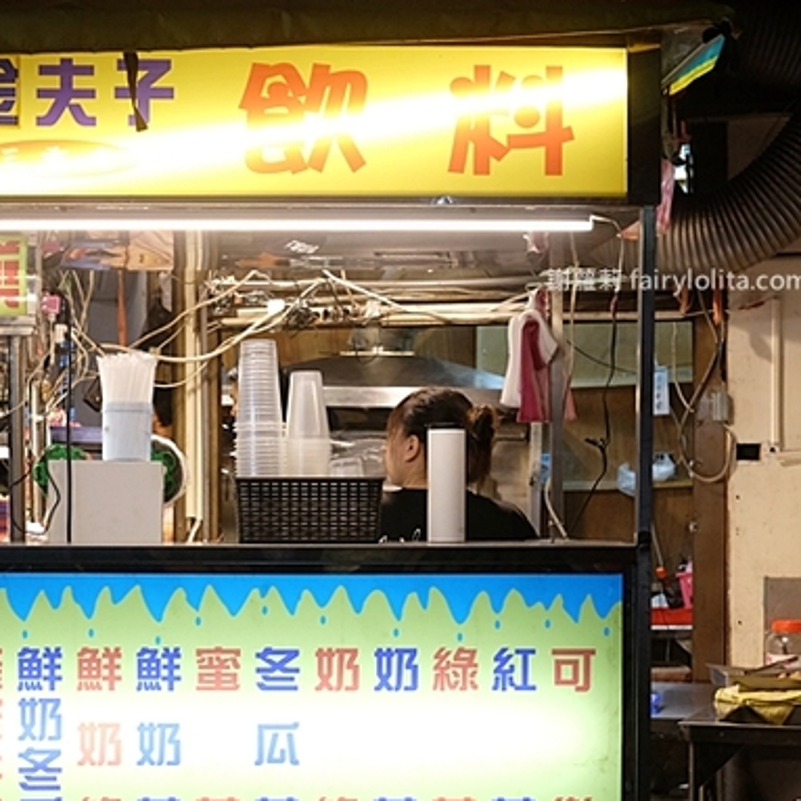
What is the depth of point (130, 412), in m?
3.14
